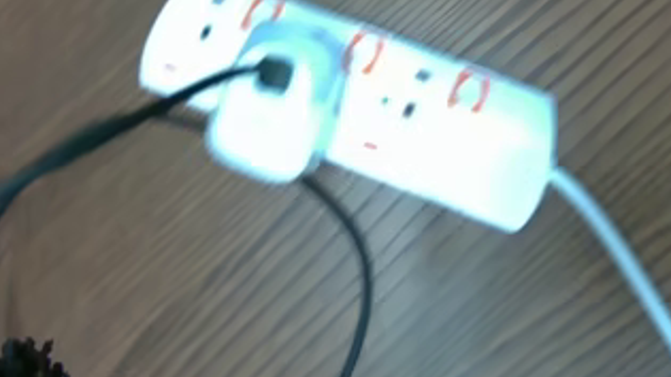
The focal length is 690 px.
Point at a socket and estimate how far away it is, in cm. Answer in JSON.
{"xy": [448, 128], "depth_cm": 32.0}
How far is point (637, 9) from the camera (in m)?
0.337
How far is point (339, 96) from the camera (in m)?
0.322
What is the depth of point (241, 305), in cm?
35.9
